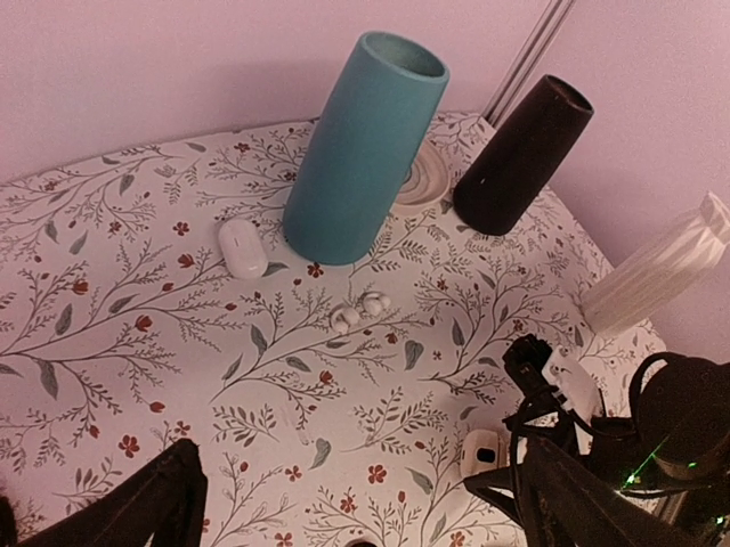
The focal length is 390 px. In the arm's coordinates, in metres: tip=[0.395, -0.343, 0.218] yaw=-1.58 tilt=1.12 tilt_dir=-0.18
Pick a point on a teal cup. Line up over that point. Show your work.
Teal cup: at (368, 133)
Where the gripper would land: (271, 495)
Error right in the image ≈ 0.021 m
Error up in the image ≈ 0.219 m
Image right, in the arm's axes = (cos(yaw), sin(yaw)) = (cos(-1.58), sin(-1.58)) = (-0.009, -1.000)
Image up, in the arm's axes = (-sin(yaw), cos(yaw)) = (1.000, -0.009)
Move = error right · image right + error up · image up = 0.021 · (-0.009, -1.000) + 0.219 · (1.000, -0.009) = (0.219, -0.023) m
Goal = tip + move = (0.395, -0.343) + (0.219, -0.023) = (0.614, -0.366) m
Length of the move = √(0.219² + (-0.023)²) = 0.220 m
Lined up before the move (within 0.02 m)? 0.220 ≥ 0.02, so no
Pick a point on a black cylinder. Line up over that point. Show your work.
Black cylinder: at (520, 158)
Where the gripper would land: (271, 495)
Error right in the image ≈ 0.218 m
Error up in the image ≈ 0.327 m
Image right, in the arm's axes = (cos(yaw), sin(yaw)) = (cos(-1.58), sin(-1.58)) = (-0.009, -1.000)
Image up, in the arm's axes = (-sin(yaw), cos(yaw)) = (1.000, -0.009)
Move = error right · image right + error up · image up = 0.218 · (-0.009, -1.000) + 0.327 · (1.000, -0.009) = (0.325, -0.221) m
Goal = tip + move = (0.395, -0.343) + (0.325, -0.221) = (0.720, -0.564) m
Length of the move = √(0.325² + (-0.221)²) = 0.393 m
Lined up before the move (within 0.02 m)? 0.393 ≥ 0.02, so no
